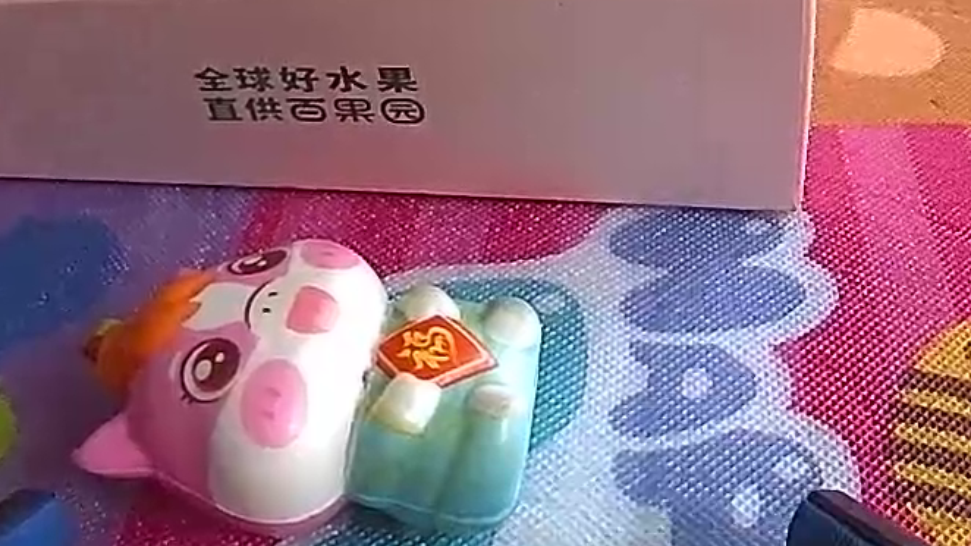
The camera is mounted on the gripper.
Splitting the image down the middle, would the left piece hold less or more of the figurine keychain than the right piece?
More

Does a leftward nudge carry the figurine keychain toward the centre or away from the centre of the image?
Away from the centre

